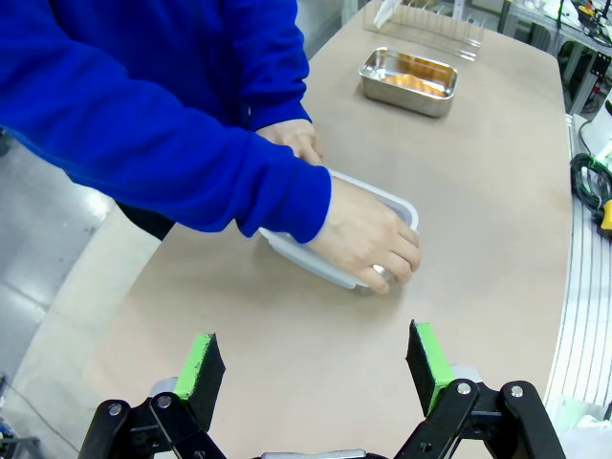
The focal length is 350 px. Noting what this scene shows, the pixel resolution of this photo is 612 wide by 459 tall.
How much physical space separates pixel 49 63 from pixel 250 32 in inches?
11.53

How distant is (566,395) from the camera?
0.453 m

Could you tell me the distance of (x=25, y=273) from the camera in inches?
61.59

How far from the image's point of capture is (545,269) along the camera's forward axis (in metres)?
0.439

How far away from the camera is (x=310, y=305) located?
1.452 feet

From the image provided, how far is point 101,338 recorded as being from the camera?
0.431 meters

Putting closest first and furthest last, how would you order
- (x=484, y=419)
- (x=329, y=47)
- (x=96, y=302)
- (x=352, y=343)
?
(x=484, y=419) < (x=352, y=343) < (x=329, y=47) < (x=96, y=302)

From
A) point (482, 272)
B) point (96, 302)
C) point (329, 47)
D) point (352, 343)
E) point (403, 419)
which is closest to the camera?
point (403, 419)

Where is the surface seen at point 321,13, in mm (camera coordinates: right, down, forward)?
(111, -1661, 2248)

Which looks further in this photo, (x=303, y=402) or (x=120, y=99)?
(x=303, y=402)

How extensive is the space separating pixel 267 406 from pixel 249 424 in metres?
0.032

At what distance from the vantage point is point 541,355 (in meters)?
0.377

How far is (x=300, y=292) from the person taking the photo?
17.82 inches

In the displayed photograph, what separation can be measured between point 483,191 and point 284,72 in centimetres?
36.2

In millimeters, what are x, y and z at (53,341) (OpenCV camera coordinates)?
(-1287, 543, 1367)

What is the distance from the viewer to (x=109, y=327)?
0.440 metres

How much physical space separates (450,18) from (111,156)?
3.252 feet

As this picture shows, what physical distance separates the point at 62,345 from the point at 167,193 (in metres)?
1.617

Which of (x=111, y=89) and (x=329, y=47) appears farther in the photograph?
(x=329, y=47)

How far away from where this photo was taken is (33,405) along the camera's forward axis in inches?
47.17

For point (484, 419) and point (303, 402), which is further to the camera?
point (303, 402)

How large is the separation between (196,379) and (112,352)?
407 millimetres

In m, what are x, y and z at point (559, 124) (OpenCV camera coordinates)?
(0.553, -0.240, 0.589)
